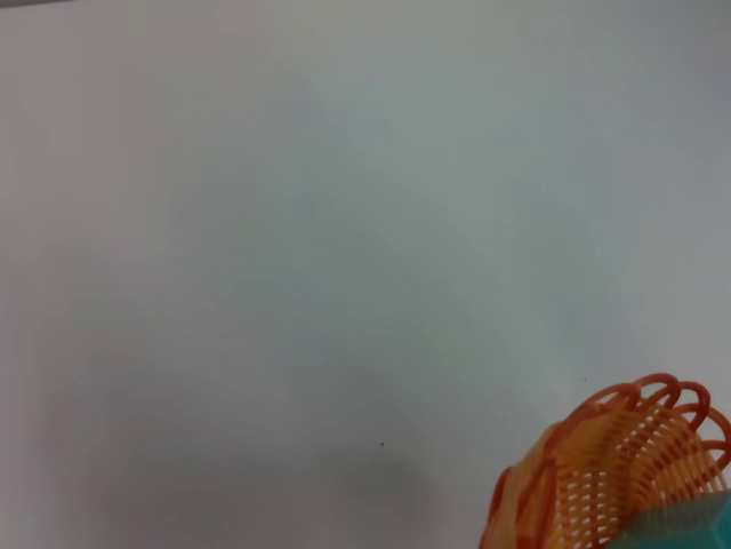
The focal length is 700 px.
the point at column 528, row 164 depth (from camera): 38 cm.
the point at column 466, row 355 distance to camera: 35 cm.
straight-line distance the point at column 528, row 164 to the point at column 194, row 466: 23 cm.
